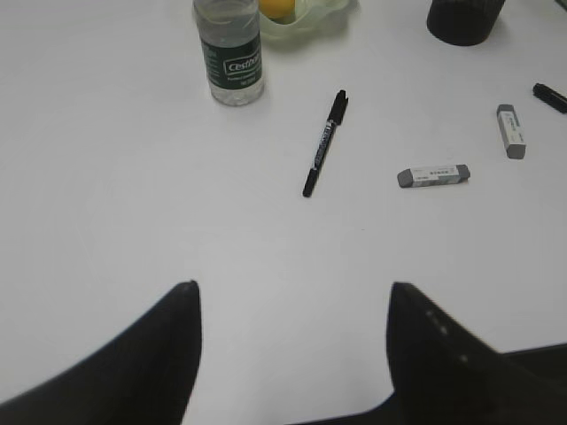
End effector frame, image vertical: up or down toward the bottle? Tell me briefly.
Up.
Shift needed to aim at the black pen near (341, 101), excluding any forward motion? Answer in a sentence.
The offset is 2 in right and 0 in up.
The gripper must shift which way to line up with the bottle, left or right? Tell me briefly.
Confirmed: left.
